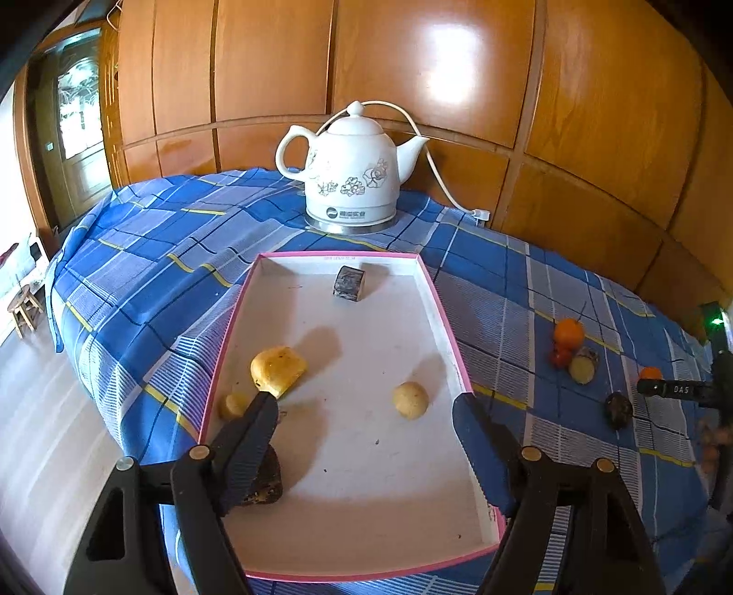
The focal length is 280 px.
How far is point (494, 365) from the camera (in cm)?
24.6
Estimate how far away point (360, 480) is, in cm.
16.5
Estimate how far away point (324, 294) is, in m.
0.292
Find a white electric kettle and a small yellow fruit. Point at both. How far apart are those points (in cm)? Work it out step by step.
White electric kettle: pixel (355, 172), depth ≈ 33.9 cm
Small yellow fruit: pixel (411, 399), depth ≈ 18.9 cm
Difference across the image ≈ 25.6 cm
Depth difference = 33.9 - 18.9 = 15.0 cm
Distance = √(difference across the image² + depth difference²) = √(25.6² + 15.0²) = 29.7 cm
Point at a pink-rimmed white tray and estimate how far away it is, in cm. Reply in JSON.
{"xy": [383, 496], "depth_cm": 15.7}
